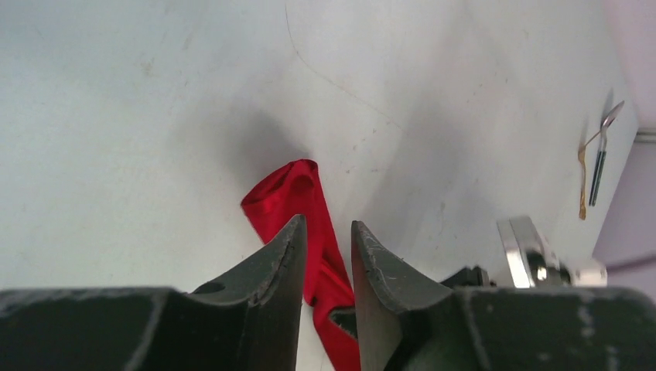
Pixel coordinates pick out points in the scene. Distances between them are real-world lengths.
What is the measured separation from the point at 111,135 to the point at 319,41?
0.534 ft

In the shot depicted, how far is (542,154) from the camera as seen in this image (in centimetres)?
52.3

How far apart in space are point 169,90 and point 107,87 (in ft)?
0.107

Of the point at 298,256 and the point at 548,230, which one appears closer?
the point at 298,256

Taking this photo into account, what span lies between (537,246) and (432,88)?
0.653ft

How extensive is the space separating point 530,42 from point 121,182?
500 millimetres

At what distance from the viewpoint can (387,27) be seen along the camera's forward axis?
29.9cm

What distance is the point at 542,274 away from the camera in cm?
20.8

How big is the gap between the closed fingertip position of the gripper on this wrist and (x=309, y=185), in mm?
112

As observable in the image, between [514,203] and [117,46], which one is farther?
[514,203]

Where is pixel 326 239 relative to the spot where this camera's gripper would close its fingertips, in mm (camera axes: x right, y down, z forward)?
(-1, 26, 131)

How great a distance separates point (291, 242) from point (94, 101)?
15.9 centimetres

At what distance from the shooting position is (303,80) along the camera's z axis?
26.1 centimetres

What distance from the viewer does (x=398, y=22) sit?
0.305 m

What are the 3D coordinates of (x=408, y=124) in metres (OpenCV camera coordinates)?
(0.080, -0.063, 0.337)

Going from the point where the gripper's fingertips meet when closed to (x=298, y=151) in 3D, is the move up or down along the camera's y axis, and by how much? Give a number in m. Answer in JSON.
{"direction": "up", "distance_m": 0.046}

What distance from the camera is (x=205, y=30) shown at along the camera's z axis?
215mm

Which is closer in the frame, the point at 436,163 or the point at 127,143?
the point at 127,143

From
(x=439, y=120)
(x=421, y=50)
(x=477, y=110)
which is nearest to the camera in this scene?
(x=421, y=50)

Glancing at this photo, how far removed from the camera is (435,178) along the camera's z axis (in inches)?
14.92

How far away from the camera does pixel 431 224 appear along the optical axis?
1.278ft

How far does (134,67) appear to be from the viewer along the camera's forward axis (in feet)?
0.644

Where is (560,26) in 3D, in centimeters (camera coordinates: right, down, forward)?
(33.6, -23.4, 47.9)

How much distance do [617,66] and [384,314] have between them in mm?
834

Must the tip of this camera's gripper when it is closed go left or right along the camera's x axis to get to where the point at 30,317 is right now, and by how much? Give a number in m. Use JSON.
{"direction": "left", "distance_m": 0.028}

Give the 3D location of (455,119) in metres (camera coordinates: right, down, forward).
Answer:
(0.144, -0.078, 0.379)

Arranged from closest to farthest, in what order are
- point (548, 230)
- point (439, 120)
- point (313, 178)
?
1. point (313, 178)
2. point (439, 120)
3. point (548, 230)
